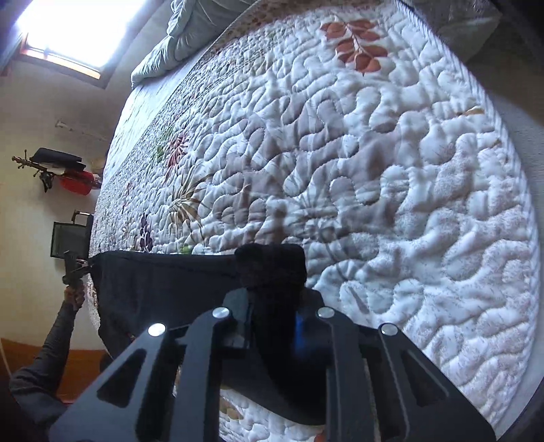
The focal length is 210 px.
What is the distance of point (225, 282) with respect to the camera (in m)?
0.146

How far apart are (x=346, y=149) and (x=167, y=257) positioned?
0.199 metres

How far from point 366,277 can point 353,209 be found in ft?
0.114

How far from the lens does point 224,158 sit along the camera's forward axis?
17.1 centimetres

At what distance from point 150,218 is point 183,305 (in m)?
0.153

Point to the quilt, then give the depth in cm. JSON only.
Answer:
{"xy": [390, 187], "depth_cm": 8.9}

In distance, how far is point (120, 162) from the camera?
72.3 cm

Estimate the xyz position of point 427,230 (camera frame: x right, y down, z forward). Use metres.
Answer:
(0.070, 0.003, 0.076)

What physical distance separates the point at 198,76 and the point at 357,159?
323 mm

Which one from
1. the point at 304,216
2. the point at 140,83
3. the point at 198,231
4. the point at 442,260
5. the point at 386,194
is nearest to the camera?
the point at 442,260

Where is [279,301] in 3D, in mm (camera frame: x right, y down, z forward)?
(3, 35, 89)

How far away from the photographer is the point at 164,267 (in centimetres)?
20.3

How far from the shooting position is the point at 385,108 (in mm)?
92

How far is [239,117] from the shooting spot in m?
0.169

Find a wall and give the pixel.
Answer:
(34, 221)

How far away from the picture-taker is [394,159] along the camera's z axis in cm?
8.8

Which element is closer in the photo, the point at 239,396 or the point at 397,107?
the point at 397,107

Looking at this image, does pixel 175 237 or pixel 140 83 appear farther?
pixel 140 83

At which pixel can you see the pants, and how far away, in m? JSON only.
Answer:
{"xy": [163, 285], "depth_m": 0.200}

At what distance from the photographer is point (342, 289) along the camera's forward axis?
0.098 meters

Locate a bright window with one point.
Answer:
(68, 30)
